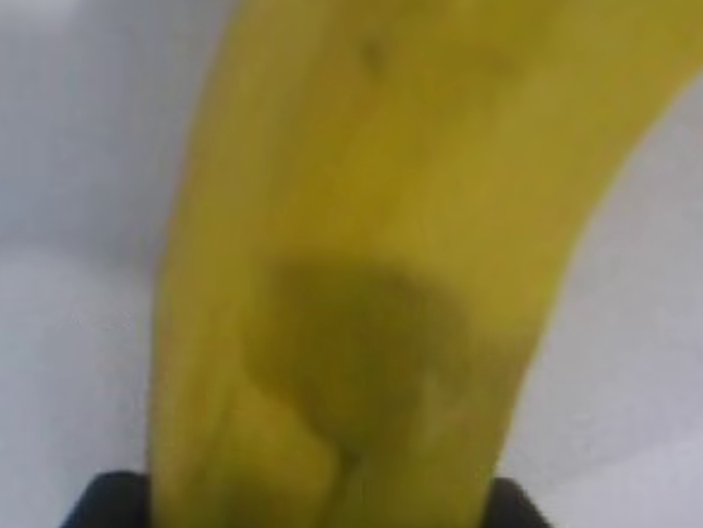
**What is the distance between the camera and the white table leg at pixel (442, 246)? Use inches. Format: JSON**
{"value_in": null}

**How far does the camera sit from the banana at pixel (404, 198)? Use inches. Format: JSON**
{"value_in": 3.3}

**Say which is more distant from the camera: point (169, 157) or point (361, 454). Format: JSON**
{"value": "point (169, 157)"}

